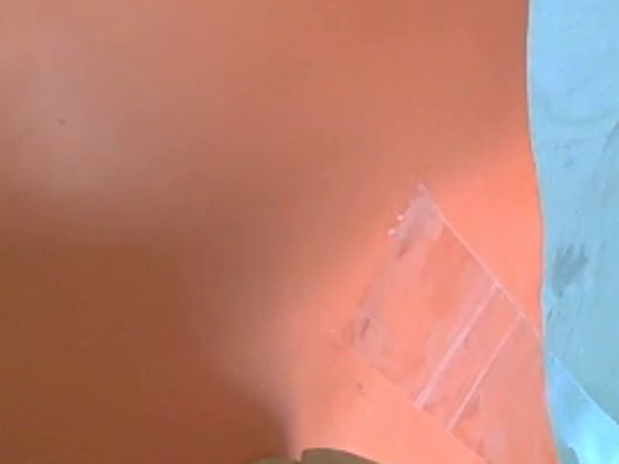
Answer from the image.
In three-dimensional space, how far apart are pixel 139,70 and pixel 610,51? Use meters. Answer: 0.253
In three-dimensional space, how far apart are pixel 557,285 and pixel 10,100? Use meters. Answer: 0.254
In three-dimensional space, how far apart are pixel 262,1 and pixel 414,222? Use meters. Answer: 0.033
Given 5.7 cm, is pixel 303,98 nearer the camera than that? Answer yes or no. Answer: no
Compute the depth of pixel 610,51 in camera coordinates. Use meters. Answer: 0.290
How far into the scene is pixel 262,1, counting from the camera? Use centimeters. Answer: 7.6
